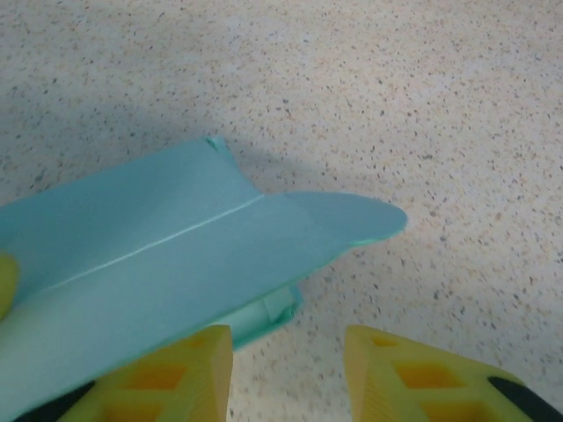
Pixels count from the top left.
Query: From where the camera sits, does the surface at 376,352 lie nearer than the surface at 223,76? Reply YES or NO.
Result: YES.
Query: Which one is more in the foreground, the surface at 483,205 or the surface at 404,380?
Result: surface at 404,380
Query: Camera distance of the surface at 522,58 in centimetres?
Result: 29
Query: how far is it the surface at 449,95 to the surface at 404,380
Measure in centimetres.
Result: 25
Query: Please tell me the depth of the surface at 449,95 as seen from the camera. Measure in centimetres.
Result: 27
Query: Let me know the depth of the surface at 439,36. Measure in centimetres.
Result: 30
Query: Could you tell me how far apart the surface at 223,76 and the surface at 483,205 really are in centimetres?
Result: 21
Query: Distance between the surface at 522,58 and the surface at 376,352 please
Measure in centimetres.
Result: 33
